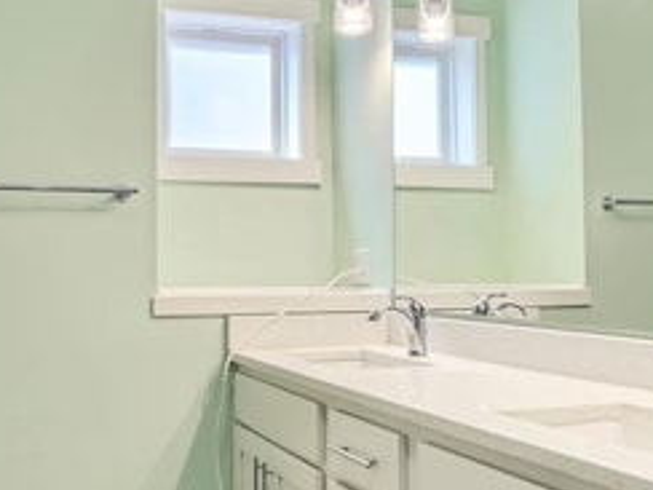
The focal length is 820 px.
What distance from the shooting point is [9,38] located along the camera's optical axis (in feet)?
6.93

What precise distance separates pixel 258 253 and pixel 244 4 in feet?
2.75

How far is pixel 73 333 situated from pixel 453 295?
106cm

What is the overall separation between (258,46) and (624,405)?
1.82 meters

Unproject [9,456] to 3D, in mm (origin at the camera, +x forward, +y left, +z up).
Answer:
(2078, 844, -562)

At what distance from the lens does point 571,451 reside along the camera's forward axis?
1112mm

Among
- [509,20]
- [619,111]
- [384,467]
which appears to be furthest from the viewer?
[509,20]

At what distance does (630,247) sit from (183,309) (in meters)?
1.14

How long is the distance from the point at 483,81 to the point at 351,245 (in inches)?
29.5

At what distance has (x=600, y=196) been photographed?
1.89m

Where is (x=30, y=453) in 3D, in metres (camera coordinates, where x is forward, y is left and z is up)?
(2.10, 0.79, -0.56)

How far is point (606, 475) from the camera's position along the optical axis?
3.41 ft

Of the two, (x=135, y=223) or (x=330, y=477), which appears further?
(x=135, y=223)

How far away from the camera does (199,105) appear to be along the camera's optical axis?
277cm

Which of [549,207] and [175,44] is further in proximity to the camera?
[175,44]

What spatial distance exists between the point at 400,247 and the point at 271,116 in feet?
2.29

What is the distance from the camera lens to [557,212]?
6.67 feet

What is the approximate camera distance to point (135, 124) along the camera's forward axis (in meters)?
2.25

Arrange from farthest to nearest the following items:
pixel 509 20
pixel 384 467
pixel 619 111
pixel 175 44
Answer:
1. pixel 175 44
2. pixel 509 20
3. pixel 619 111
4. pixel 384 467

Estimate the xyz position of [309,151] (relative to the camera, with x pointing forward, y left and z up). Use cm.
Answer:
(287, 7, 32)

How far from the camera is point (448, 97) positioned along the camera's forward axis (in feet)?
7.96

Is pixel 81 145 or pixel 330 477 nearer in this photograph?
pixel 330 477

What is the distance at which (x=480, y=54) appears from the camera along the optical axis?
7.58ft
